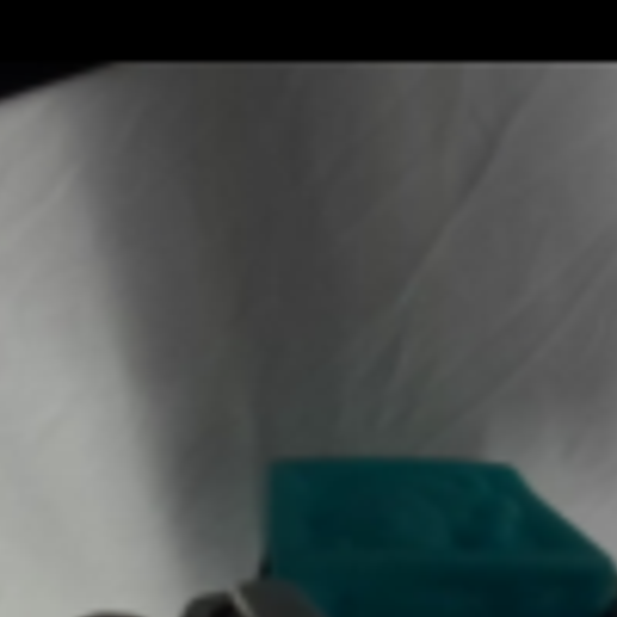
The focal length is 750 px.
how far is the blue cube at pixel (434,601) from the point at (169,496) in real life
[centimeters] No need to be exact. Answer: 10
What's the as-the-crow-flies distance from the point at (237,268) to the point at (428,293), in centimeters? No need to be exact. Answer: 5
Distance from the point at (521,280) to the point at (305,410), in centimeters? No need to be exact. Answer: 6
Give me the direct distance from the point at (527,299) to the point at (206,515). [centimeters] No need to be exact. Answer: 10
Estimate the distance between the camera and the blue cube at pixel (434,601). [centimeters] No need to be exact. Answer: 11
Depth to the point at (305,410), please. [centimeters] No need to be exact. Answer: 19
What's the z-distance of the point at (428,293) from the camera, in centimeters? No need to be exact. Answer: 19
